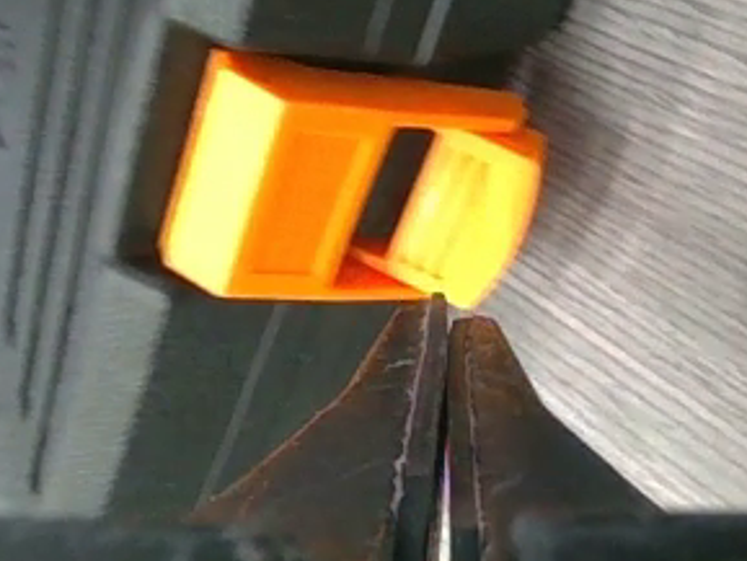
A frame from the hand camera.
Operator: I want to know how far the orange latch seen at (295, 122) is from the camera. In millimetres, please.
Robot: 151 millimetres
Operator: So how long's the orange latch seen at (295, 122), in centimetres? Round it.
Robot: 5 centimetres
